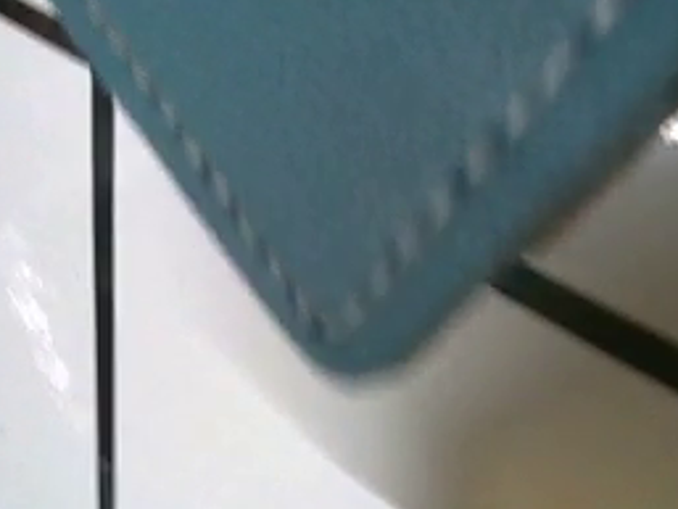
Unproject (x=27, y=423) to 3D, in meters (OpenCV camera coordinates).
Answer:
(-0.047, 0.025, 0.156)

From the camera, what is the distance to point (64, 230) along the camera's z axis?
0.128 metres

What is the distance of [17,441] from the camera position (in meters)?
0.160

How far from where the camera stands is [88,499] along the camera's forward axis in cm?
15.1

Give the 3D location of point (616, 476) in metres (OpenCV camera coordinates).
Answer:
(0.022, 0.018, 0.085)

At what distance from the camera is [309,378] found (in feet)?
0.348

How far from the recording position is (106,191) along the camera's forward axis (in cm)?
11.8

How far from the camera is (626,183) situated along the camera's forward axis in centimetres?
7.4

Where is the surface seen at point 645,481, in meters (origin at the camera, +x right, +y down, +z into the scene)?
(0.024, 0.018, 0.083)

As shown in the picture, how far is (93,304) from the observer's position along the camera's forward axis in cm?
13.0

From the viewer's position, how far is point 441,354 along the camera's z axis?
0.304 feet

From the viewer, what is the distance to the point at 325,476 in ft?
0.363
